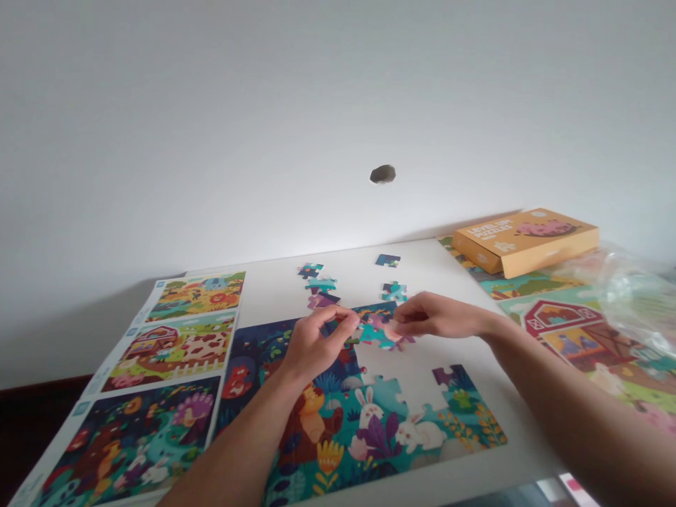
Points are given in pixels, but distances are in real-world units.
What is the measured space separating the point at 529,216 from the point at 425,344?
0.406m

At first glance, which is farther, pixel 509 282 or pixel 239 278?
pixel 239 278

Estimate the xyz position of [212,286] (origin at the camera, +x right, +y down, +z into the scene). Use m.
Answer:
(-0.245, 0.085, 0.453)

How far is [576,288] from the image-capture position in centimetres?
35.0

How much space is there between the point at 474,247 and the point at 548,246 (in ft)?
0.390

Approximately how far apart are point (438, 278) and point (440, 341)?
14.8 cm

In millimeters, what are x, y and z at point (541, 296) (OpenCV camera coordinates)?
(346, 97, 346)

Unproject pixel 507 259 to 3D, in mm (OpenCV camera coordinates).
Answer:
(292, 14, 353)

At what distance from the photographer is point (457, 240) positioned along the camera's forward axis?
443 millimetres

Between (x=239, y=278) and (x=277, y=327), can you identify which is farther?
(x=239, y=278)

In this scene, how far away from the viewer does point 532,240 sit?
36.8 cm

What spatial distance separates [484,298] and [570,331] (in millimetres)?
120

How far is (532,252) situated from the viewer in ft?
1.171

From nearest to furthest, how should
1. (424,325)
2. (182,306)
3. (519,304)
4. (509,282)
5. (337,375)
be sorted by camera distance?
(424,325) < (337,375) < (519,304) < (509,282) < (182,306)

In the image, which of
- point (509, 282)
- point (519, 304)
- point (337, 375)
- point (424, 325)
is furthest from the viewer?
point (509, 282)

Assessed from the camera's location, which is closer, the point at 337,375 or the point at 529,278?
the point at 337,375

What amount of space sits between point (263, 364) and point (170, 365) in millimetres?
133

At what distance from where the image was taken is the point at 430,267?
0.430 metres

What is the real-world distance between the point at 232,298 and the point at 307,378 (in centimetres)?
25.1

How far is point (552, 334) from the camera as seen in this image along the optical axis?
29.6cm

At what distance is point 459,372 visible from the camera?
0.904ft

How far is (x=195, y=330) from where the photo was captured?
378 mm

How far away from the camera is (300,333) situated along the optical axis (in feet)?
0.879
